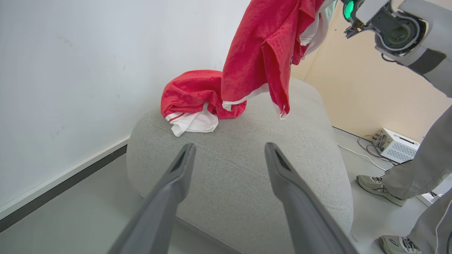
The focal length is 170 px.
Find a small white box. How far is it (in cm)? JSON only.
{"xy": [396, 144], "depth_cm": 120.3}
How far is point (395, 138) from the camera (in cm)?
121.8
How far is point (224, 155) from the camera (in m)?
0.361
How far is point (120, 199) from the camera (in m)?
0.549
